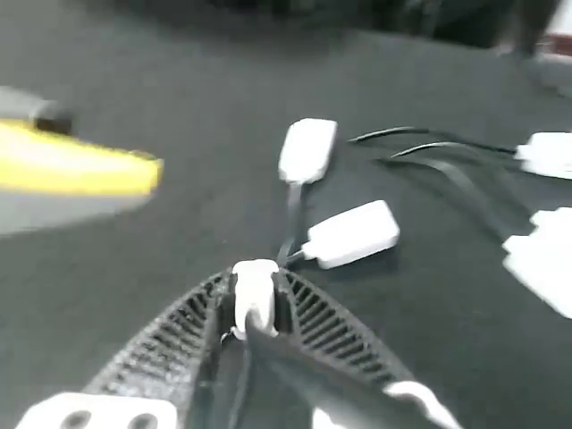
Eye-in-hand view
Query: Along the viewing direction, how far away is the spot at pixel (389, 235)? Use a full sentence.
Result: Along the camera's viewing axis, the spot at pixel (389, 235) is 25.5 cm out.
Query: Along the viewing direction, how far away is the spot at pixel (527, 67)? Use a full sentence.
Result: Along the camera's viewing axis, the spot at pixel (527, 67) is 32.8 cm out.
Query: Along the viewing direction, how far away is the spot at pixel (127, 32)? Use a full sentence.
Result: Along the camera's viewing axis, the spot at pixel (127, 32) is 42.9 cm out.
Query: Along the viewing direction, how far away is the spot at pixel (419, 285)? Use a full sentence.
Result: Along the camera's viewing axis, the spot at pixel (419, 285) is 24.8 cm out.
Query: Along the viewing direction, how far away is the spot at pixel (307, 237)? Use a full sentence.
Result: Along the camera's viewing axis, the spot at pixel (307, 237) is 27.4 cm out.
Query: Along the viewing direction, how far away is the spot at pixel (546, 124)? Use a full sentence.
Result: Along the camera's viewing axis, the spot at pixel (546, 124) is 29.8 cm out.
